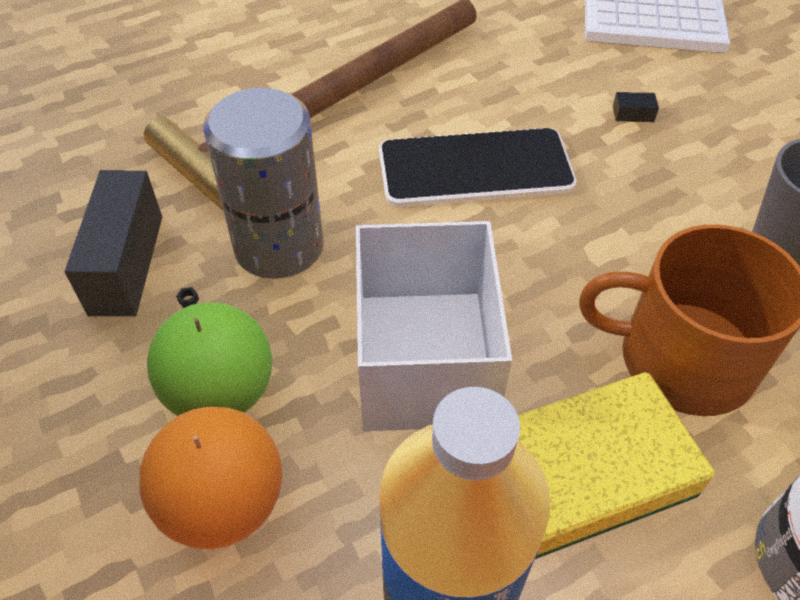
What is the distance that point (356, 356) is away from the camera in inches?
20.58

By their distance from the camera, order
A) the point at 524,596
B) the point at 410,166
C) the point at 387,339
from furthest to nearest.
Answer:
the point at 410,166
the point at 387,339
the point at 524,596

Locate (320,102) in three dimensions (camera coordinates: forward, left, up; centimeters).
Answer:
(65.8, 6.7, 16.5)

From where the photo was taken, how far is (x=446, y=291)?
0.548m

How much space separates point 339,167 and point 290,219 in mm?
132

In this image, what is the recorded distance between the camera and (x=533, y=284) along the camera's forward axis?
0.561 m

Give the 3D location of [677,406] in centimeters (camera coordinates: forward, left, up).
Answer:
(49.4, -17.5, -6.7)

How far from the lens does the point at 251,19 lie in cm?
76.1

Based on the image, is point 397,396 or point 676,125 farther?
point 676,125

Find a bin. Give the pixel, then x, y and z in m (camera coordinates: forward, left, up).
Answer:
[426, 318], at (0.538, -0.018, -0.013)

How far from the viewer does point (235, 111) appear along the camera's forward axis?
1.600 ft

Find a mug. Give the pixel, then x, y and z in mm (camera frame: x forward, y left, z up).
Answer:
(718, 298), at (530, -215, 1)

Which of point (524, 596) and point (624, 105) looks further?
point (624, 105)

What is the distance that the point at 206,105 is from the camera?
2.236ft

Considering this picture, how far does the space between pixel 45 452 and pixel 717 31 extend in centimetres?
65.8

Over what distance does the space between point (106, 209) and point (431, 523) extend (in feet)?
1.167

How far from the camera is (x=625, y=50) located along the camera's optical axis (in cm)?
73.2

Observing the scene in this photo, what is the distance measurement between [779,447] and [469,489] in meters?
0.291

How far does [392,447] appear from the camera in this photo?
482 millimetres
